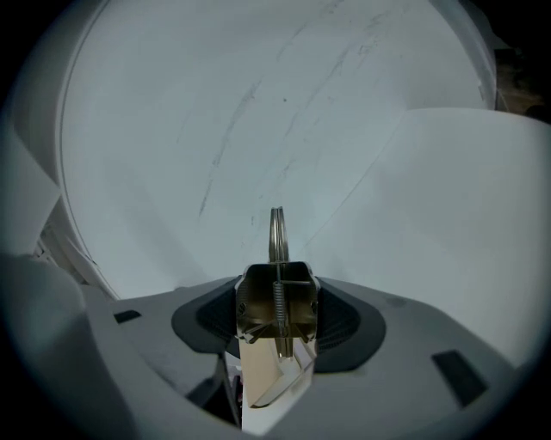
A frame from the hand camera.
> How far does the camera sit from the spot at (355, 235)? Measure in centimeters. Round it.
That's 34cm.
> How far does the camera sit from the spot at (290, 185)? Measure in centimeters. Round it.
That's 27cm.
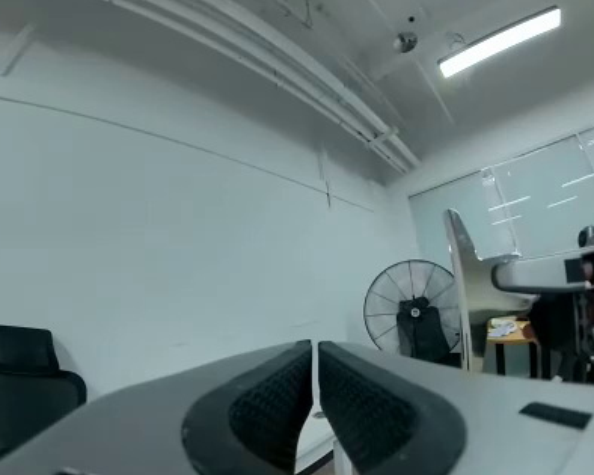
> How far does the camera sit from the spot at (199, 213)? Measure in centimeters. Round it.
That's 115cm.
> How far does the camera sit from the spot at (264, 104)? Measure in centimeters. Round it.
That's 174cm.
